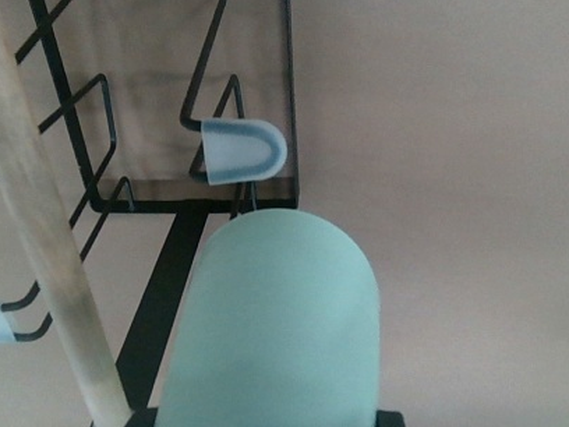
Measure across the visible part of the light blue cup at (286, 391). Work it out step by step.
Real span ≈ 5.6 cm
Endpoints: (165, 387), (377, 395)
Apparent span = sqrt((377 - 165)^2 + (395 - 387)^2) = 212 px
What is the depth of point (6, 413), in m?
0.490
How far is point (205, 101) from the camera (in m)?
0.308
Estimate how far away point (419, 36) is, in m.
0.285
